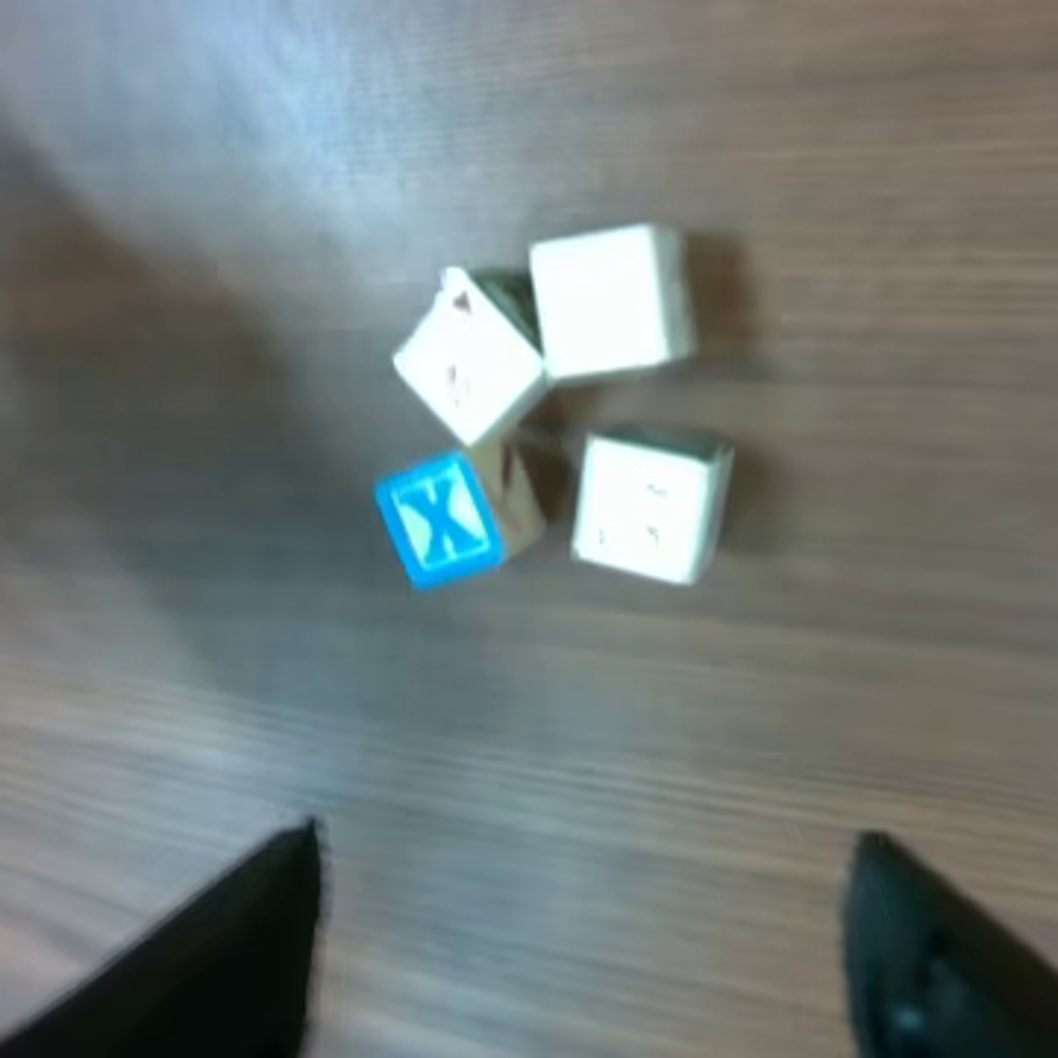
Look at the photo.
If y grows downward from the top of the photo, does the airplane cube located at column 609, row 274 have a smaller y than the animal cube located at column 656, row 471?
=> yes
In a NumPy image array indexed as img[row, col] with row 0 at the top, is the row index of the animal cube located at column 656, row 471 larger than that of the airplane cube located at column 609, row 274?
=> yes
